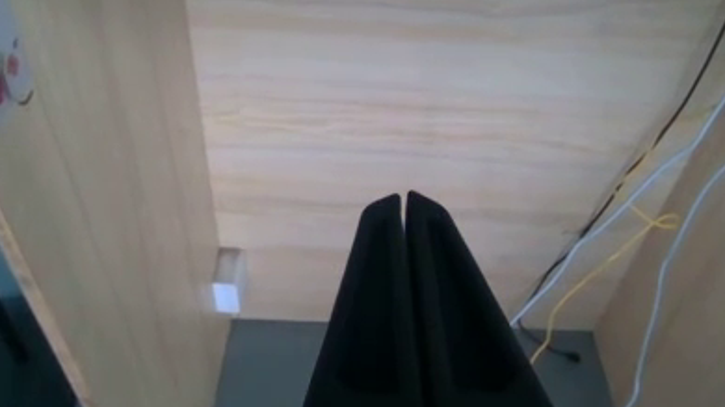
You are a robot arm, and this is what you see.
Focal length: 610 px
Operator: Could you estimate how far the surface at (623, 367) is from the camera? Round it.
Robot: ~41 inches
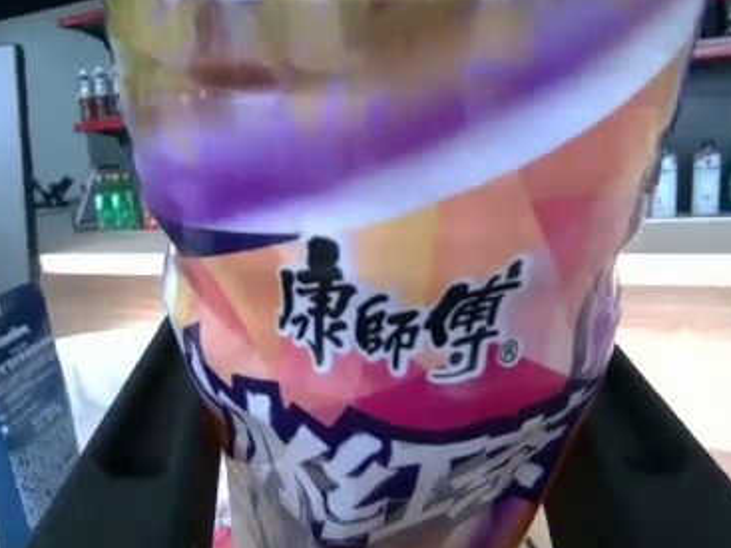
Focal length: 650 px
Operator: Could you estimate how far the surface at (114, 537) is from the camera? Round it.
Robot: ~3 inches
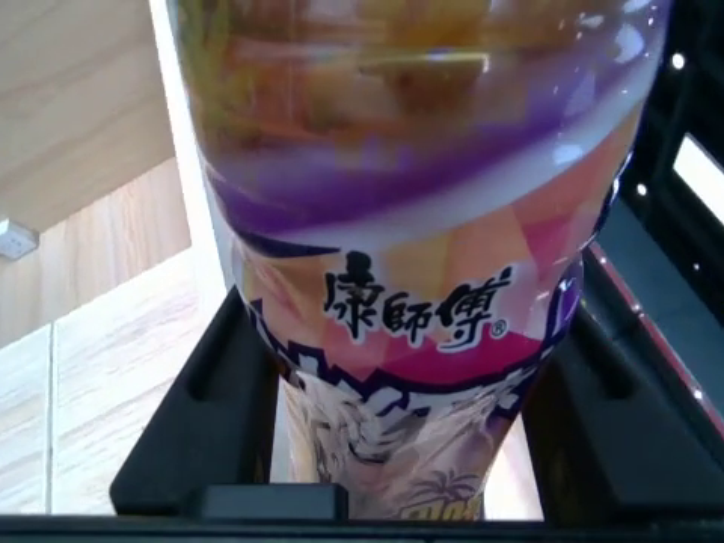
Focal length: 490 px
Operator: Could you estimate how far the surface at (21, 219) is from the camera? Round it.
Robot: ~46 inches
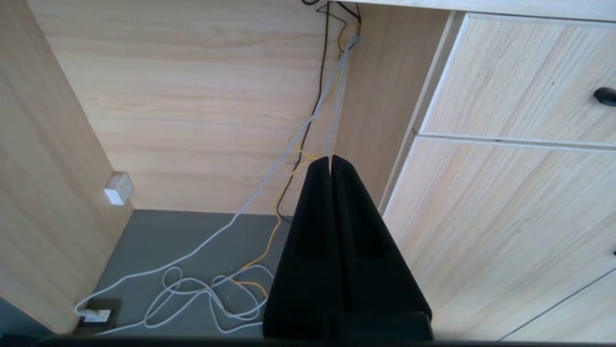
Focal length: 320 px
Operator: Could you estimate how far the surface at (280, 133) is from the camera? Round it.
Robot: ~36 inches
